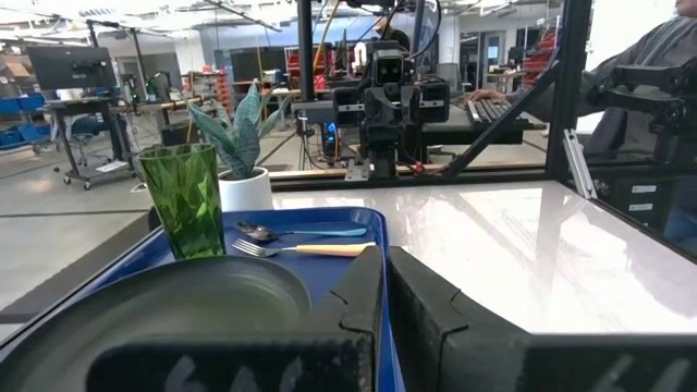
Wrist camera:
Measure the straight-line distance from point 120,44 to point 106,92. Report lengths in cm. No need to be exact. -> 72 centimetres.
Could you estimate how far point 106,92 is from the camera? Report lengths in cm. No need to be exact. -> 376 centimetres.
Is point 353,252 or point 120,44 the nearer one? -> Point 353,252.
